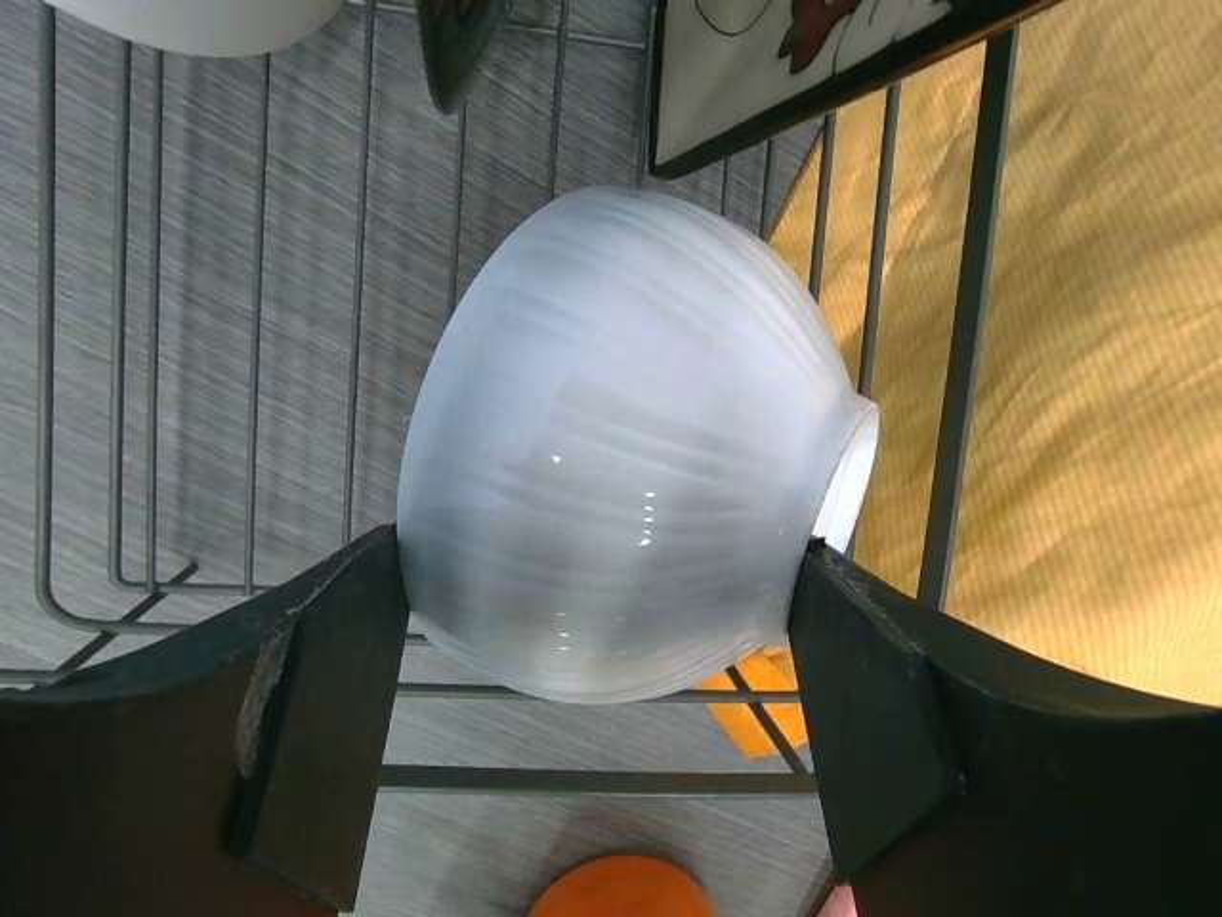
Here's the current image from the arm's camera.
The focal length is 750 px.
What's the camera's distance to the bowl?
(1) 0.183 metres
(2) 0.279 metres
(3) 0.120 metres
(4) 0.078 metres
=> 3
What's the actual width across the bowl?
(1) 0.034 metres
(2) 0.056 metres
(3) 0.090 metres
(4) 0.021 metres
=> 3
